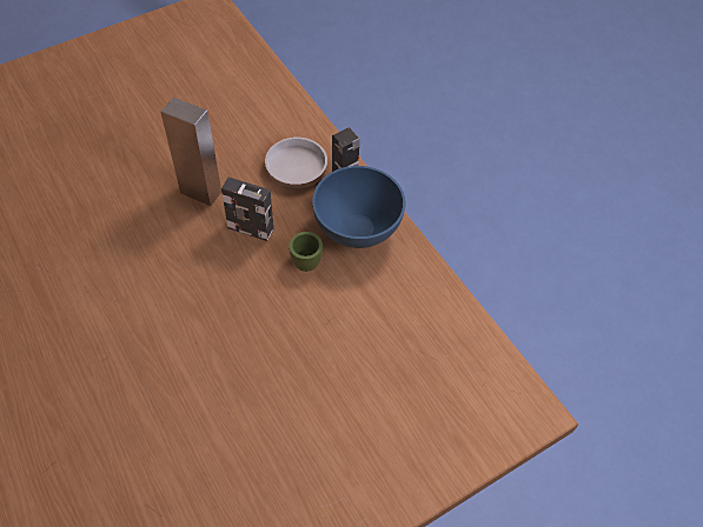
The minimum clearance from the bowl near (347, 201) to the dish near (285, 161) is 1.7 inches.
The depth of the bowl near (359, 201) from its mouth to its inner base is 2.4 inches.
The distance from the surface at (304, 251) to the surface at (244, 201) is 4.4 inches.
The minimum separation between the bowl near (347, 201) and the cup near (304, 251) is 0.4 inches.
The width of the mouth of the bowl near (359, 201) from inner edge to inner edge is 4.8 inches.
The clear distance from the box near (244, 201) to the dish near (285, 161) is 2.9 inches.
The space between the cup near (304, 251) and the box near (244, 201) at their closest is 1.7 inches.
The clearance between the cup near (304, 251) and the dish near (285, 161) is 4.0 inches.
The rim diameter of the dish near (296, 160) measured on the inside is 3.4 inches.
